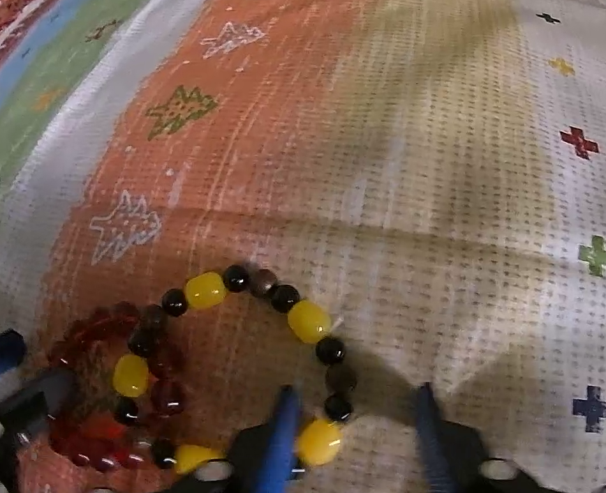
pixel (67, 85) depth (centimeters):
23.2
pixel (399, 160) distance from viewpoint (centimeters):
14.7
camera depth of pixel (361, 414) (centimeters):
11.1
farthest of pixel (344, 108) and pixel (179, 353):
pixel (344, 108)
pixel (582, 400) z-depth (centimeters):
9.6
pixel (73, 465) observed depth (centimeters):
11.9
